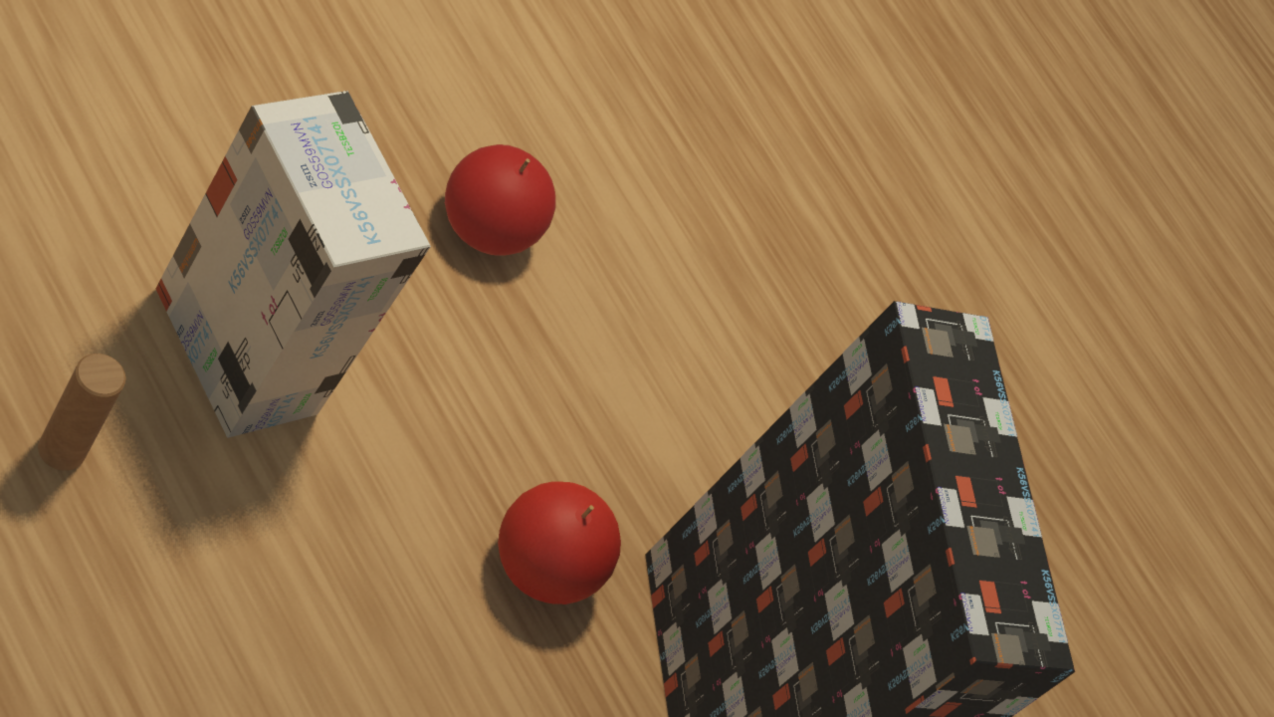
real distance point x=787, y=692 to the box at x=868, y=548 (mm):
97
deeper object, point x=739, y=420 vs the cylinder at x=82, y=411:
point x=739, y=420
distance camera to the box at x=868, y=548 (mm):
1074
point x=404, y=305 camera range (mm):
1301
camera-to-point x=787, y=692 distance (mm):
1122
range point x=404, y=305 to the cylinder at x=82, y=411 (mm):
249
